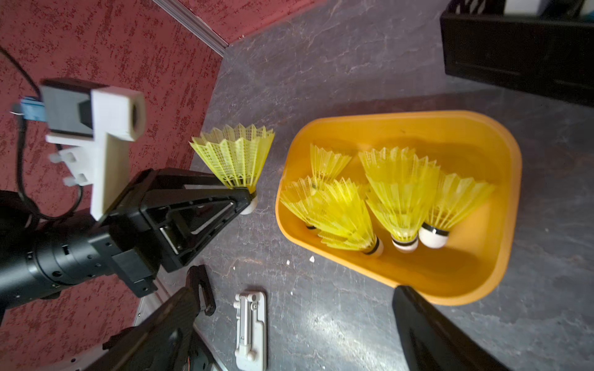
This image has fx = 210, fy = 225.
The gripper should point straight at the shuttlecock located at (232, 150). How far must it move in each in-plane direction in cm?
left: 5.1, then up: 3.3
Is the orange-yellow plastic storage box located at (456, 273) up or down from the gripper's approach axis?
down
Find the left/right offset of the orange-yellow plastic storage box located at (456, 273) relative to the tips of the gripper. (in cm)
right: 16.6
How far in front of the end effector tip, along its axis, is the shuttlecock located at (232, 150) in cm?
10.0
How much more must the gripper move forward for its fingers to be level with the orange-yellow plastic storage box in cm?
8.9
